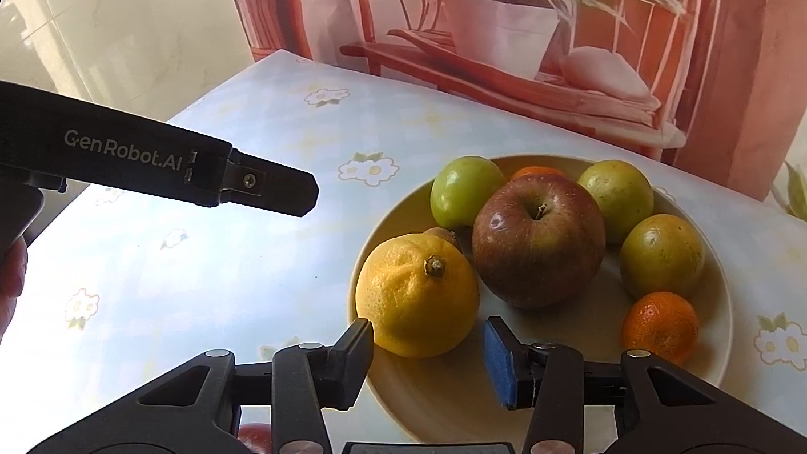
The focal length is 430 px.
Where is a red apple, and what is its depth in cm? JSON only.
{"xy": [538, 233], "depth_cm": 17.8}
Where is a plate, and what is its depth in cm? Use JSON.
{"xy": [442, 398], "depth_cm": 18.6}
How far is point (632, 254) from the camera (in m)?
0.196
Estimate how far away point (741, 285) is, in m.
0.208
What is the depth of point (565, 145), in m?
0.323
